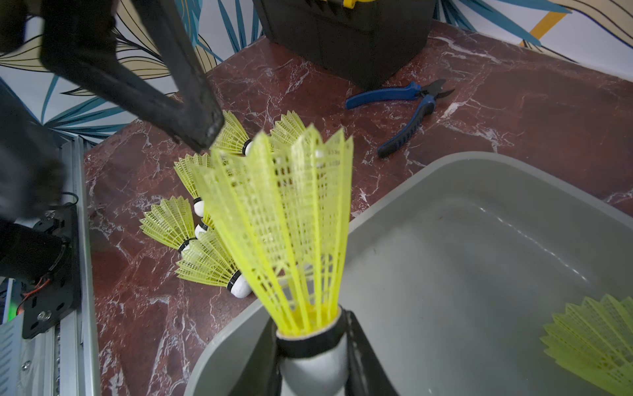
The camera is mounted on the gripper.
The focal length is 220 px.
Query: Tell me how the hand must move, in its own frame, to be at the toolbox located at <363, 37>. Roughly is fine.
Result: Move 67 millimetres to the right, 131 millimetres up and 290 millimetres forward.
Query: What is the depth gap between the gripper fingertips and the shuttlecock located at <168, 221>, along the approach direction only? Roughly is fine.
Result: 172 millimetres along the approach axis.
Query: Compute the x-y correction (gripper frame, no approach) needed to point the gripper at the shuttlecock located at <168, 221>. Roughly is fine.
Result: The alignment correction needed for the shuttlecock located at <168, 221> in the gripper's frame is 182 millimetres to the left and 64 millimetres down.
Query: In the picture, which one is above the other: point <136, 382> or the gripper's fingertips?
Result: The gripper's fingertips appear above point <136, 382> in the picture.
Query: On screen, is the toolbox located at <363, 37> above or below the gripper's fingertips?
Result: The toolbox located at <363, 37> appears above the gripper's fingertips in the image.
